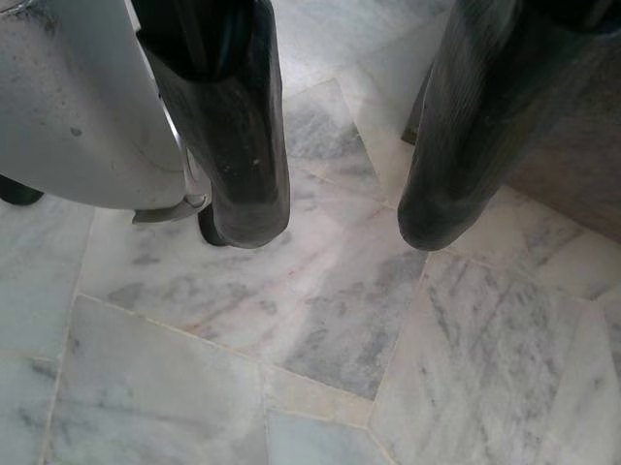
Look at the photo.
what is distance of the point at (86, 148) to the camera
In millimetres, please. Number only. 150
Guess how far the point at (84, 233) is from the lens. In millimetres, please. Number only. 575
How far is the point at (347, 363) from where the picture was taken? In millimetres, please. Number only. 623
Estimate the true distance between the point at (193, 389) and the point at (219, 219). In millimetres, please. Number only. 583
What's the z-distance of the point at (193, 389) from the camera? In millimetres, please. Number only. 589
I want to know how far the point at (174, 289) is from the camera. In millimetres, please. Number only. 591
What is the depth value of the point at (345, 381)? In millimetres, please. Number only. 620
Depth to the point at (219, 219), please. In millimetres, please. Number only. 86
